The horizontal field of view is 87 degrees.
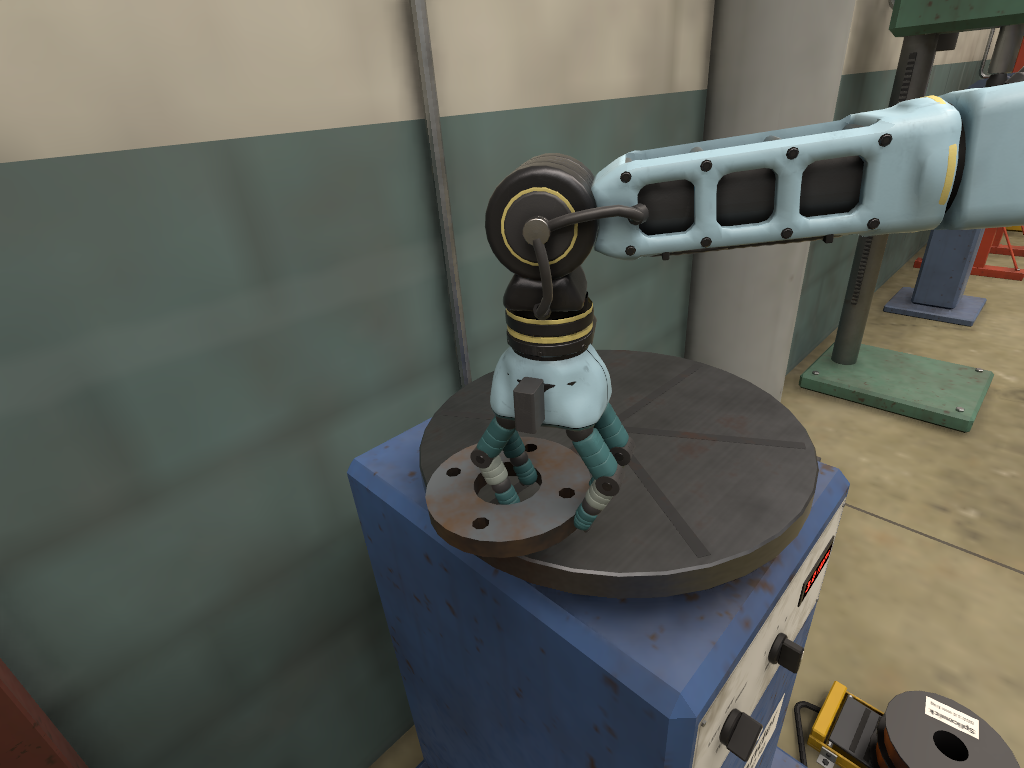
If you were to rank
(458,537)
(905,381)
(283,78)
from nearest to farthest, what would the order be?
(458,537) → (283,78) → (905,381)

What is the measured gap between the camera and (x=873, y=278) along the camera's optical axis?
2.19 metres

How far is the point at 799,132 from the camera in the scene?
1.010 ft

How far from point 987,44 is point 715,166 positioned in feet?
16.11

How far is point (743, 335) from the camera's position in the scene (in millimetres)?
1495

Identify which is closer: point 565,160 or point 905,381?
point 565,160

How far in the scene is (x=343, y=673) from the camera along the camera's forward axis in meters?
1.00

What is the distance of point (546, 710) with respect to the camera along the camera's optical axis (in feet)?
1.89

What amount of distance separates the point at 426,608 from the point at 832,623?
1154mm

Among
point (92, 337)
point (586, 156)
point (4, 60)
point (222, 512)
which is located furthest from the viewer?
point (586, 156)

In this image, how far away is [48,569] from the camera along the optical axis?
2.030 ft

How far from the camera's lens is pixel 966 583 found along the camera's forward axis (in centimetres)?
142.7

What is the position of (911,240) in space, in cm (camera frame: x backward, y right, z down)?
(-366.0, 270.7, -97.2)

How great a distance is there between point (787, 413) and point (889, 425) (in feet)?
6.03

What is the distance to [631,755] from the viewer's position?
484 mm

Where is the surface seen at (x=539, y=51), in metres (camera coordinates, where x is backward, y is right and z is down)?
(-0.912, 0.046, -0.561)

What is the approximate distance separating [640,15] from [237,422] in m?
1.05

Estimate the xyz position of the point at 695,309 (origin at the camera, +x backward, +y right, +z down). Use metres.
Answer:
(-1.548, 0.526, -0.213)

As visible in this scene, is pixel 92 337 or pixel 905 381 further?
pixel 905 381

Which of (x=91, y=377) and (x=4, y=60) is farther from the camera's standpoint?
(x=91, y=377)

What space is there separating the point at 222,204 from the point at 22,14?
0.713 ft

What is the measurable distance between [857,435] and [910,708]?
4.013ft

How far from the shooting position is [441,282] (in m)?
0.90
